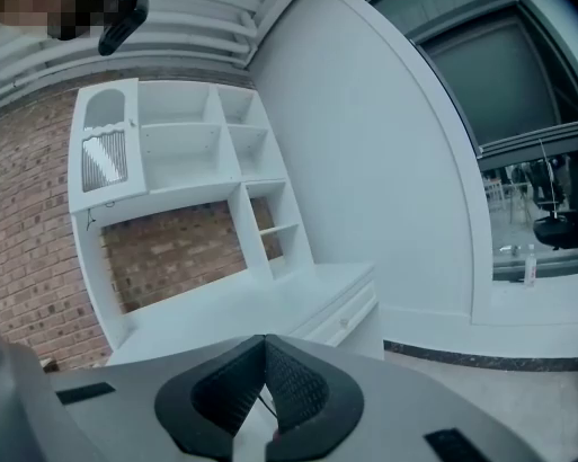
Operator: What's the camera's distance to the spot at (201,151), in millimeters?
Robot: Approx. 855 mm
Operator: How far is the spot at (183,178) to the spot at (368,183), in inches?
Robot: Approx. 38.4 in
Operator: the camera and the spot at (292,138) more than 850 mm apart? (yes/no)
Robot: Yes
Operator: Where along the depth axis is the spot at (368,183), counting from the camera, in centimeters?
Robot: Approx. 87.1 cm
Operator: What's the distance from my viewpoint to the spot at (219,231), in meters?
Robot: Approx. 0.928 m
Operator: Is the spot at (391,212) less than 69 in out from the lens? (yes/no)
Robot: Yes
